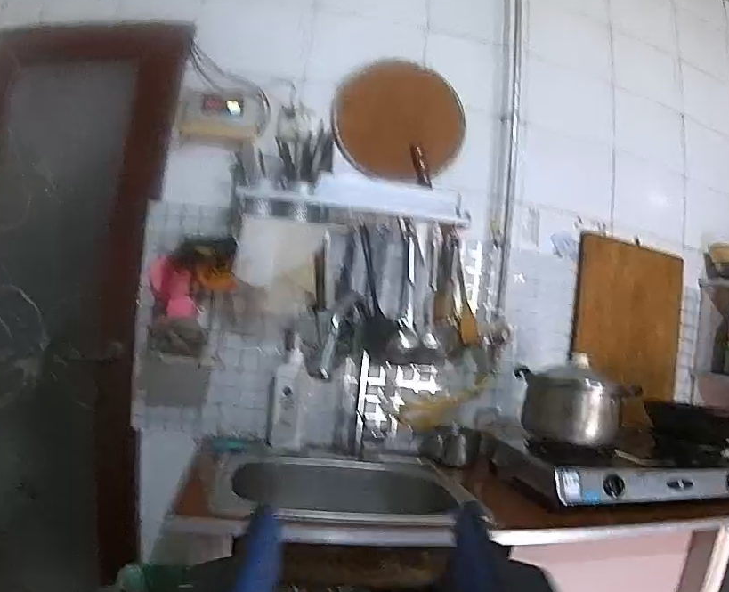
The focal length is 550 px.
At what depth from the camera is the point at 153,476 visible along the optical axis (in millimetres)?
1338

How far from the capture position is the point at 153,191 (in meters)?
1.38

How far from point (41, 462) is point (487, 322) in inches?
51.55

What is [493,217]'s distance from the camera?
5.020 feet

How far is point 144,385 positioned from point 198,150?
2.081 feet

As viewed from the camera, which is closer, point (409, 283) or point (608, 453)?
point (608, 453)

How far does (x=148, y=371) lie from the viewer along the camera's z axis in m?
1.35

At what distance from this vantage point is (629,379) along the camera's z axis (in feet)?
5.18

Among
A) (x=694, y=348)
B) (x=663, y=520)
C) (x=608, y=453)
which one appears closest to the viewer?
(x=663, y=520)

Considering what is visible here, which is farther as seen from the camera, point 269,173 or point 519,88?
point 519,88

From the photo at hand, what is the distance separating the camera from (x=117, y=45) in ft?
4.47

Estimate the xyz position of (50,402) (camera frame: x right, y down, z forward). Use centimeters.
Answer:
(-86.4, 26.3, 131.4)

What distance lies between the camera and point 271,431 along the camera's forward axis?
1.35 metres

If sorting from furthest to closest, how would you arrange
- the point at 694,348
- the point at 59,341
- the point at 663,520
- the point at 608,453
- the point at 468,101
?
1. the point at 694,348
2. the point at 468,101
3. the point at 59,341
4. the point at 608,453
5. the point at 663,520

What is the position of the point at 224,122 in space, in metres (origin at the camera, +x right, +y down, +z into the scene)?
(-0.363, -0.467, 1.375)

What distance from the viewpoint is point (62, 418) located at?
1318 mm

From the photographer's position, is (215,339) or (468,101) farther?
(468,101)

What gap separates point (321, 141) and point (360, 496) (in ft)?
2.98

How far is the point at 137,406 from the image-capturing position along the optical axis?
134.9 cm

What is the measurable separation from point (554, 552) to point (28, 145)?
167.3 cm

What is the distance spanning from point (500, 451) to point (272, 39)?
4.178 feet

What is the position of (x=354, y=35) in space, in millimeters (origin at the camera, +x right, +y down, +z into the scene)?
(-28, -767, 1482)

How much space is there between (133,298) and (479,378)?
95.8cm
